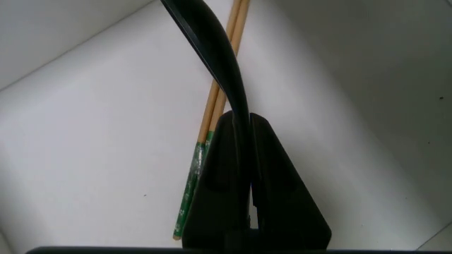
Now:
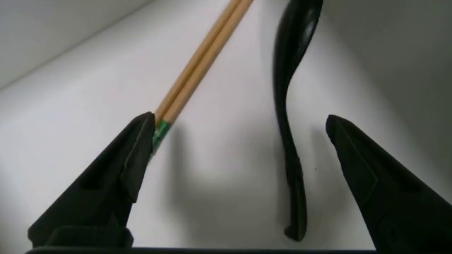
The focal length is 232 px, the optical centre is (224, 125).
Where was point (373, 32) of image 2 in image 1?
[339, 40]
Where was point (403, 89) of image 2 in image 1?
[366, 92]
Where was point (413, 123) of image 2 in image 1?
[375, 122]
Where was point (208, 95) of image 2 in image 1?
[186, 98]
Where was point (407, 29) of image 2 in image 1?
[370, 37]
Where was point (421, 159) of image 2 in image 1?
[381, 155]
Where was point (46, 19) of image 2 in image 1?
[40, 32]
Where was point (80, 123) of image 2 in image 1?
[71, 124]
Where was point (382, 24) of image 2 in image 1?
[347, 32]
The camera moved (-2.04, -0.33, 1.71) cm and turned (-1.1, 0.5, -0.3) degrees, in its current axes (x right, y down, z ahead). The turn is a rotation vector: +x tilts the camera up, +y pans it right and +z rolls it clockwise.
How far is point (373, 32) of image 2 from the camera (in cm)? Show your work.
Match in image 1: (339, 40)
Lens distortion: small
Corrected for the turn = (339, 40) rotated by (1.1, -0.5, 0.3) degrees = (338, 36)
Shift in x = 338 − 373 = -35 px
Pixels from centre = 338 − 224 = 114 px
Depth = (focal length × move right − pixels from centre × move ahead) / shift = (232 × (-2.04) − 114 × 1.71) / (-35) = (-473.28 − 194.94) / (-35) = -668.22 / (-35) = 19.1 cm
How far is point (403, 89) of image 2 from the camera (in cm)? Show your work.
Match in image 1: (366, 92)
Lens distortion: small
Corrected for the turn = (366, 92) rotated by (1.1, -0.5, 0.3) degrees = (364, 88)
Shift in x = 364 − 403 = -39 px
Pixels from centre = 364 − 224 = 140 px
Depth = (focal length × move right − pixels from centre × move ahead) / shift = (232 × (-2.04) − 140 × 1.71) / (-39) = (-473.28 − 239.4) / (-39) = -712.68 / (-39) = 18.3 cm
